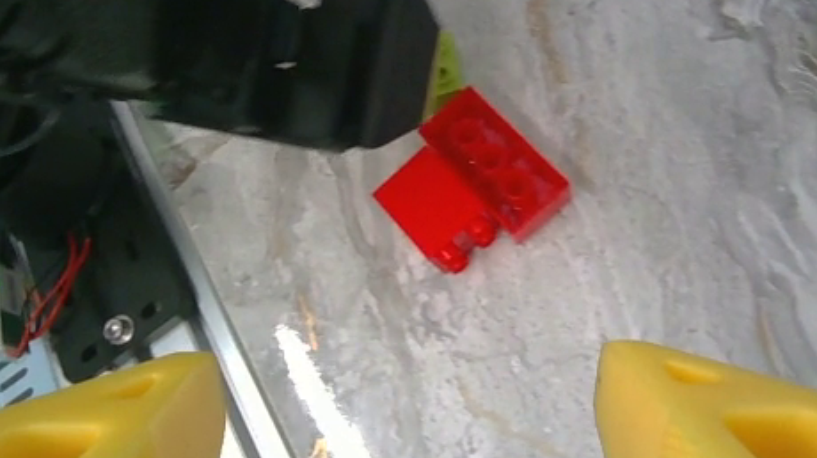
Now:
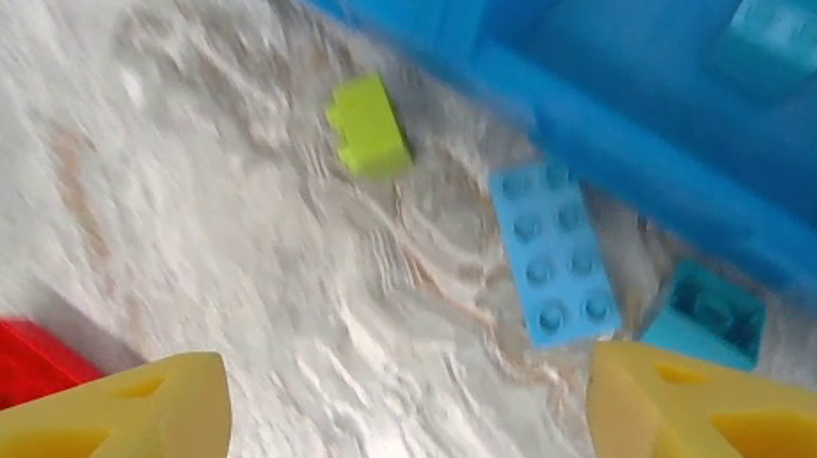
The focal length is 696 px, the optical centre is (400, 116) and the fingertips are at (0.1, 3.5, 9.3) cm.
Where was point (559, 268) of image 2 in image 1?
out of view
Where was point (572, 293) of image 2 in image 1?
out of view
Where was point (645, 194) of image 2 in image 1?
out of view
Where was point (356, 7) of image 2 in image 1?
out of view
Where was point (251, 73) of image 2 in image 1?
out of view
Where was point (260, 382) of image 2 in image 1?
[696, 223]
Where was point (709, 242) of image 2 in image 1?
out of view
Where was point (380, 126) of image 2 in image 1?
out of view
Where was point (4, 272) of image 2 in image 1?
[466, 72]
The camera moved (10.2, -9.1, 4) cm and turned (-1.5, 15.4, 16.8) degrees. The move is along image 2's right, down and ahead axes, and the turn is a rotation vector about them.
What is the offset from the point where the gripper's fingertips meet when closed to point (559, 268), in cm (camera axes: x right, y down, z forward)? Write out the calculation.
Same point in image 1: out of view, so can't triangulate
Depth by eye ≈ 24.3 cm
Right of the camera = (x − centre x) × depth / focal length = (559 − 400) × 24.3 / 696 = 5.6 cm
Down from the camera = (y − centre y) × depth / focal length = (268 − 116) × 24.3 / 696 = 5.3 cm
From the fingertips = (right, down, depth) − fingertips = (5.6, 5.3, 24.3) − (0.1, 3.5, 9.3) = (5.5, 1.8, 15.0) cm
Between the fingers? no
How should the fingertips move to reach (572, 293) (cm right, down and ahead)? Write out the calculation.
Same point in image 1: out of view, so can't triangulate
Depth by eye ≈ 24.0 cm
Right of the camera = (x − centre x) × depth / focal length = (572 − 400) × 24.0 / 696 = 5.9 cm
Down from the camera = (y − centre y) × depth / focal length = (293 − 116) × 24.0 / 696 = 6.1 cm
From the fingertips = (right, down, depth) − fingertips = (5.9, 6.1, 24.0) − (0.1, 3.5, 9.3) = (5.8, 2.6, 14.7) cm
Between the fingers? no
